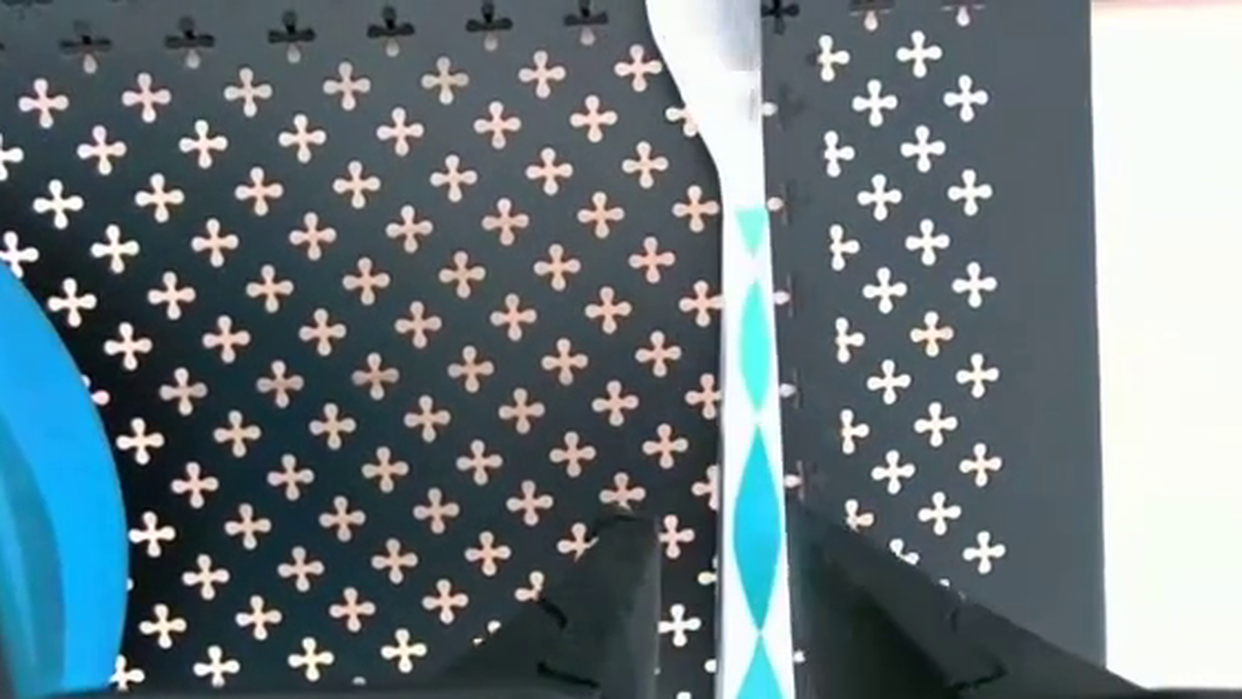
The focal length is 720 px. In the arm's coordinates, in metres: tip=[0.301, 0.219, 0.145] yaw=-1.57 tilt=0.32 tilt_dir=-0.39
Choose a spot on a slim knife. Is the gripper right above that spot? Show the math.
Slim knife: at (757, 444)
Spot straight below the gripper: (707, 518)
Gap right in the image ~ 0.008 m
Gap up in the image ~ 0.013 m
Image right, in the arm's axes = (cos(yaw), sin(yaw)) = (cos(-1.57), sin(-1.57)) = (0.001, -1.000)
Image up, in the arm's axes = (-sin(yaw), cos(yaw)) = (1.000, 0.001)
Move = gap right * image right + gap up * image up = 0.008 * (0.001, -1.000) + 0.013 * (1.000, 0.001) = (0.013, -0.008) m
Target = tip + move = (0.301, 0.219) + (0.013, -0.008) = (0.314, 0.211) m
Distance to move = sqrt(0.013**2 + (-0.008)**2) = 0.015 m
Lined up (within 0.02 m)? 0.015 < 0.02, so yes
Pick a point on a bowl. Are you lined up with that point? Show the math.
Bowl: at (29, 489)
Spot straight below the gripper: (707, 518)
Gap right in the image ~ -0.088 m
Gap up in the image ~ 0.011 m
Image right, in the arm's axes = (cos(yaw), sin(yaw)) = (cos(-1.57), sin(-1.57)) = (0.001, -1.000)
Image up, in the arm's axes = (-sin(yaw), cos(yaw)) = (1.000, 0.001)
Move = gap right * image right + gap up * image up = -0.088 * (0.001, -1.000) + 0.011 * (1.000, 0.001) = (0.011, 0.088) m
Target = tip + move = (0.301, 0.219) + (0.011, 0.088) = (0.312, 0.307) m
Distance to move = sqrt(0.011**2 + 0.088**2) = 0.089 m
Lined up (within 0.02 m)? 0.089 >= 0.02, so no
